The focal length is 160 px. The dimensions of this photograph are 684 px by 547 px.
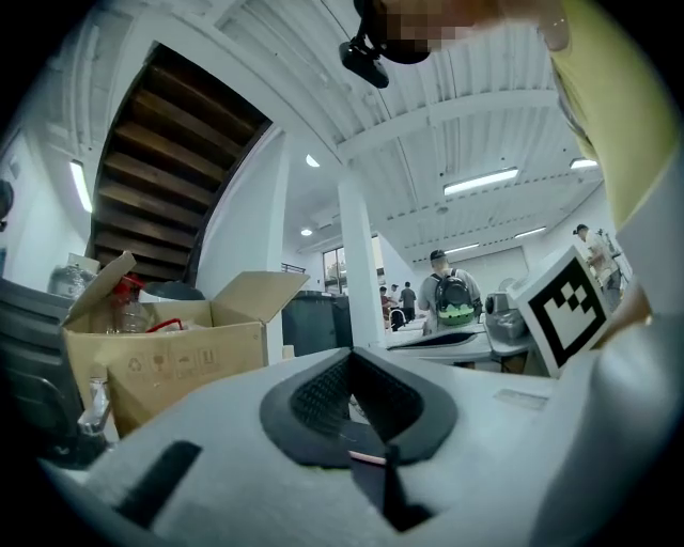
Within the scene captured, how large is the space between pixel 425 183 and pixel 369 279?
6.195 ft

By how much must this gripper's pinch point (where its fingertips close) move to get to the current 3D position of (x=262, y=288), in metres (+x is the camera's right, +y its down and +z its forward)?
(-0.366, 0.021, 0.530)

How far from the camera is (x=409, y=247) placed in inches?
166.11

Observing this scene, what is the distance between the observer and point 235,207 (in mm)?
1258

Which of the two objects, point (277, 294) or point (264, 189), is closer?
point (277, 294)

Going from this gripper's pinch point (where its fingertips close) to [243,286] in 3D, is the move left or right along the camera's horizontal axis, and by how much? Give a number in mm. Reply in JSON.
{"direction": "left", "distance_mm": 520}

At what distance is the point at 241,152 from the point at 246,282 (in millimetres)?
1319

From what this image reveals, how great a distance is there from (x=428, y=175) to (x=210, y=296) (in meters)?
3.039

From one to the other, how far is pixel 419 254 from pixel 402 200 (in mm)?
2196

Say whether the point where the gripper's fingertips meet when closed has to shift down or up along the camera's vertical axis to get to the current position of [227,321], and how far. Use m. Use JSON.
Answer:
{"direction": "down", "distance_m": 0.164}

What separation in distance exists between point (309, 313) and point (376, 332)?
59.3cm

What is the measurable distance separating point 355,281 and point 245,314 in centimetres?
106.0

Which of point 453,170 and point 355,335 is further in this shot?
point 453,170

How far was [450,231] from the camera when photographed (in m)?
3.584

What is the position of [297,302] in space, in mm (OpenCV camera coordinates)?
(-329, 211, 1047)

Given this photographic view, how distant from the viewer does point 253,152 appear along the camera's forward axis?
1392mm

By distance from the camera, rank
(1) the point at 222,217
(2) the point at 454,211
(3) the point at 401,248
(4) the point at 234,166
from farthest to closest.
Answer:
(3) the point at 401,248
(2) the point at 454,211
(1) the point at 222,217
(4) the point at 234,166

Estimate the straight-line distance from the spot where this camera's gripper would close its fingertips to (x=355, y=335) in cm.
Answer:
136.8

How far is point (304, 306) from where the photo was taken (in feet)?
3.515

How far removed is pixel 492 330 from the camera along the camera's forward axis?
111mm

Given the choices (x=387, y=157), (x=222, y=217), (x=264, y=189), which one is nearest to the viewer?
(x=264, y=189)

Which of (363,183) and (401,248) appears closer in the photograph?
(363,183)

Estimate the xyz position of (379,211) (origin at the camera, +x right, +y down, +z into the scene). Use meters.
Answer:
(0.571, -1.041, 2.644)

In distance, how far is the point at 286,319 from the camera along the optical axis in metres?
0.988

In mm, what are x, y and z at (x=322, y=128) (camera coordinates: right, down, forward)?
(-224, -1311, 1185)

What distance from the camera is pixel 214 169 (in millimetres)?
1096

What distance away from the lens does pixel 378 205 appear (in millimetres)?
2553
